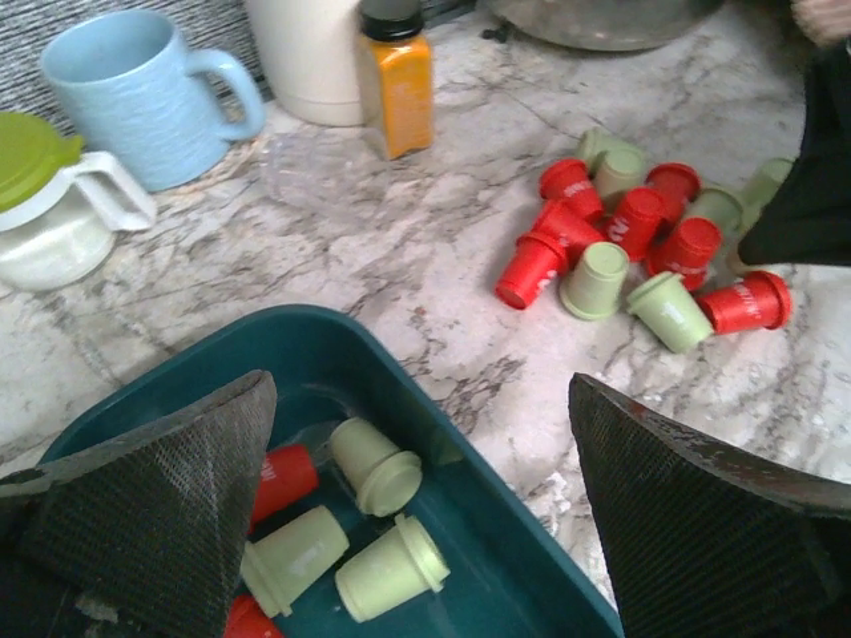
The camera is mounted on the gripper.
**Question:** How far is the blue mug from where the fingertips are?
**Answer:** 294mm away.

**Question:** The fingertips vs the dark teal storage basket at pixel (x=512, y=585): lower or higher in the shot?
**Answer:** The fingertips are higher in the shot.

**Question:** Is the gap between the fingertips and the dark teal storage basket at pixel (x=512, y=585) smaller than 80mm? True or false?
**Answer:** False.

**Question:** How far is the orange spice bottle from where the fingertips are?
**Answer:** 265mm from the fingertips.

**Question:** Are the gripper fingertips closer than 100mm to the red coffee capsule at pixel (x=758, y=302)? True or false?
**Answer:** False.

